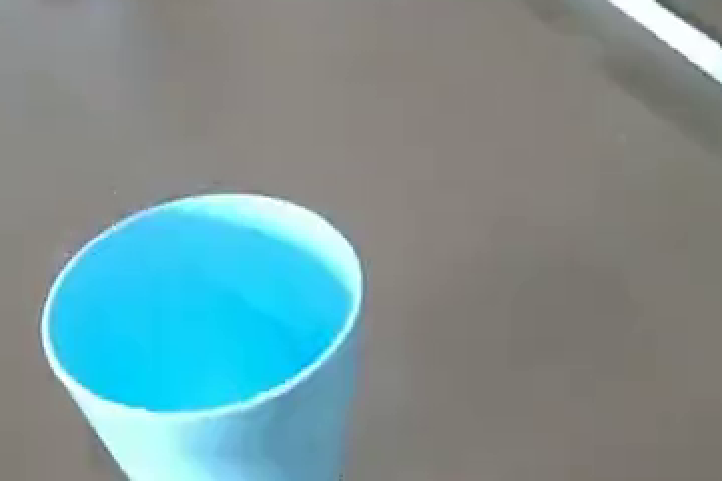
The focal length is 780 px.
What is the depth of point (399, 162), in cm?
36.0
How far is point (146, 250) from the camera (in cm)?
21.2
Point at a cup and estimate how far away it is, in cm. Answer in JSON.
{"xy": [200, 326], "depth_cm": 23.0}
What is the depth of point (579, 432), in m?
0.24
